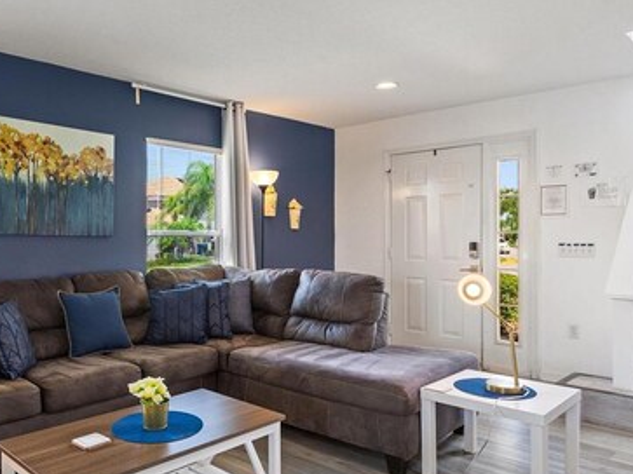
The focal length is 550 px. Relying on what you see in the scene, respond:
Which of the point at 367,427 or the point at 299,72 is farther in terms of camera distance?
the point at 299,72

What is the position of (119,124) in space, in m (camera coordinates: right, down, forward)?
(-1.54, -0.88, 4.07)

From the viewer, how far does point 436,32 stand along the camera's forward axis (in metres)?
3.39

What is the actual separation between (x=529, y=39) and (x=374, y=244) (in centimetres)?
277

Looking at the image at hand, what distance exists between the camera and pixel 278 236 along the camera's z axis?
18.0ft

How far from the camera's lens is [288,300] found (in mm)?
4214

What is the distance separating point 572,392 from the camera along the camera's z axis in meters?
2.96

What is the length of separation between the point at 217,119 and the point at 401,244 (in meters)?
2.30

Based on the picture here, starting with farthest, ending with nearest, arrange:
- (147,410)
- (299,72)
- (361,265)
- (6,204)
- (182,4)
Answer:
1. (361,265)
2. (299,72)
3. (6,204)
4. (182,4)
5. (147,410)

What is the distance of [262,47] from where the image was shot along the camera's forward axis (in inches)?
137

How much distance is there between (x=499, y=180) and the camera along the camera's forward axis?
5.25 m

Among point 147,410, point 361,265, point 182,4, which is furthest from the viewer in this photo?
point 361,265

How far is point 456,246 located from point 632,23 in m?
2.47

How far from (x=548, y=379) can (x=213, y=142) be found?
3.42 meters

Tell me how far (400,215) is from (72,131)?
3376 millimetres

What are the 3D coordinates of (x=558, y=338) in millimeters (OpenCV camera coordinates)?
(1928, 828, 4900)

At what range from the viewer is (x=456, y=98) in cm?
508

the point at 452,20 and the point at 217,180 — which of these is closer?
the point at 452,20

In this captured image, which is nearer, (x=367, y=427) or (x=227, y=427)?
(x=227, y=427)

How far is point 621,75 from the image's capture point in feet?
15.0

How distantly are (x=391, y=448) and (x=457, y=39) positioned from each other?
2423mm

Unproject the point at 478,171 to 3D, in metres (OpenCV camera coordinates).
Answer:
(1.44, -0.60, 5.34)

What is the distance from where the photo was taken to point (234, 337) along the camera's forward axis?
4.04m
